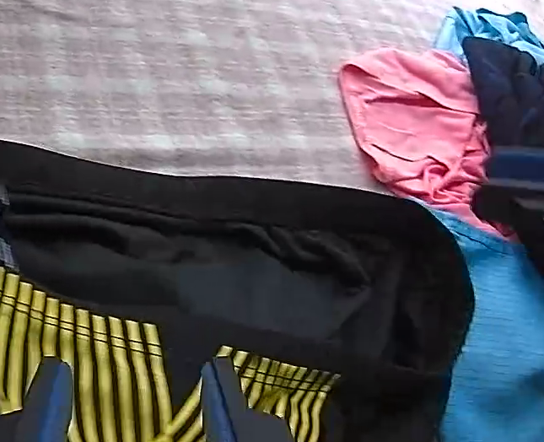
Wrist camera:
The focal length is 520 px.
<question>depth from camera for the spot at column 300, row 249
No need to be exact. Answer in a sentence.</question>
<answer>It's roughly 28 centimetres from the lens.</answer>
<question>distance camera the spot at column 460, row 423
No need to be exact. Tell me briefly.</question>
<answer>Approximately 29 centimetres.</answer>
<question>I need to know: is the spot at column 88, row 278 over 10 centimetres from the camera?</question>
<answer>Yes.</answer>
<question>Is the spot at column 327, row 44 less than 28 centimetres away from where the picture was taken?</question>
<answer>No.</answer>
